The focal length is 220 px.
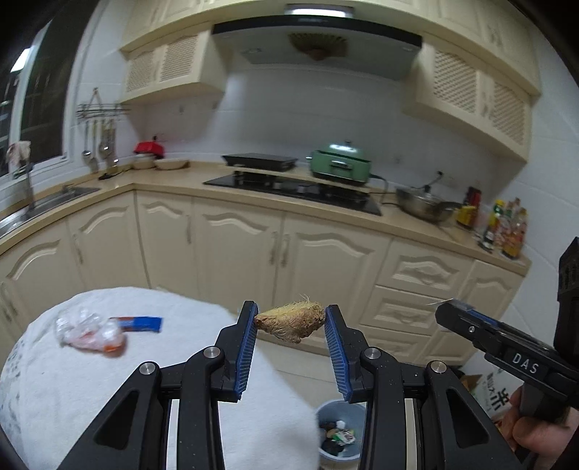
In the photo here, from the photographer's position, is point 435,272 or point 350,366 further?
point 435,272

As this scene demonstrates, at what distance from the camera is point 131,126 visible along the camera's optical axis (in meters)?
1.17

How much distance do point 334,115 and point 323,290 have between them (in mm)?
966

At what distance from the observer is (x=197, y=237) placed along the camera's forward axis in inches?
40.32

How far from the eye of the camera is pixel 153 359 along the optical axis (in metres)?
0.26

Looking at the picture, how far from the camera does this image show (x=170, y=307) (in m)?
0.35

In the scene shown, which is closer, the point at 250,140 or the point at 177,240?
the point at 177,240

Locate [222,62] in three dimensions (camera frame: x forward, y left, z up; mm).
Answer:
(992, 425, 1160)

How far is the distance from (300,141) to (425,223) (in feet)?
2.71

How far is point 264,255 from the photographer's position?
1002 mm

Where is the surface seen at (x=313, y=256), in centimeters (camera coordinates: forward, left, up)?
(96.3, -8.7, -0.8)

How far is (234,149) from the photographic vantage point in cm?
131.7

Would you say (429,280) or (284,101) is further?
(284,101)

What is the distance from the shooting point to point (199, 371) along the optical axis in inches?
2.53

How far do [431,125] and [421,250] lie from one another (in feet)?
2.67

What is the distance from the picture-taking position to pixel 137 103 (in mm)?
1106

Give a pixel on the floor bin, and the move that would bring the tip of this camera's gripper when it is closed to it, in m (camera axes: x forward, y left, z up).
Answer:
(338,432), offset (0.534, -0.173, -0.626)

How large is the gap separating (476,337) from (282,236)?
83.2 centimetres
